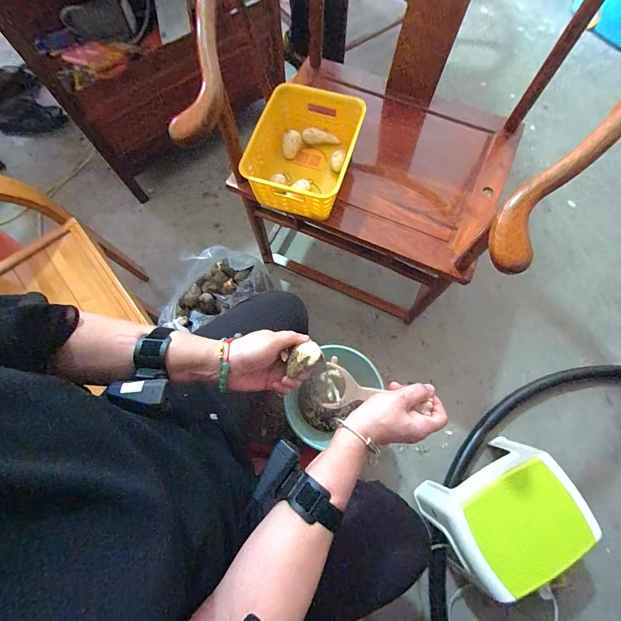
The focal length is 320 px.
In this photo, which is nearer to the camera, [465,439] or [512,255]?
[512,255]

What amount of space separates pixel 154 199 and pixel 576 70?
5.717ft

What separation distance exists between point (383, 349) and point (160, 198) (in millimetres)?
963

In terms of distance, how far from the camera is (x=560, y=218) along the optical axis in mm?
1176

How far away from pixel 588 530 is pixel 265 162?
1044mm

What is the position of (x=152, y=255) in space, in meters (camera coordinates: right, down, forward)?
(-0.543, -0.190, 1.086)

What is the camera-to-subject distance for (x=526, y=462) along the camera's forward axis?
2.354 feet

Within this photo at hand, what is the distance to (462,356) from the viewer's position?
101.5 centimetres

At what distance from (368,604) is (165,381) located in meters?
0.451

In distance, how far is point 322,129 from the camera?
70.8 cm

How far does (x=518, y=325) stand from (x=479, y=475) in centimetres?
56.6

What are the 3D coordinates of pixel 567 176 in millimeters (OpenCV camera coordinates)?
(349, -182, 431)

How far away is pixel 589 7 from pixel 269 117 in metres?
0.584

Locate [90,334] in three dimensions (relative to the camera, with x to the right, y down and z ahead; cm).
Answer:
(-24.9, 2.7, 35.8)

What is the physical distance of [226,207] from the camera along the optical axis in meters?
1.148

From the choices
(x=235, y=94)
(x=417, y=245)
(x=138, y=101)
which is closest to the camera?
(x=417, y=245)

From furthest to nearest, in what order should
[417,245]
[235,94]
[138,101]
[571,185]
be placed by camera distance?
[571,185] > [235,94] > [138,101] > [417,245]

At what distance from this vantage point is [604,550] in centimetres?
86.4

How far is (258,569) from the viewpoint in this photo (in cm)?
30.7

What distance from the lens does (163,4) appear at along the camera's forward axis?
91.8cm

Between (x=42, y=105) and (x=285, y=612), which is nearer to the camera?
(x=285, y=612)

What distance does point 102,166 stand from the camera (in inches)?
47.44
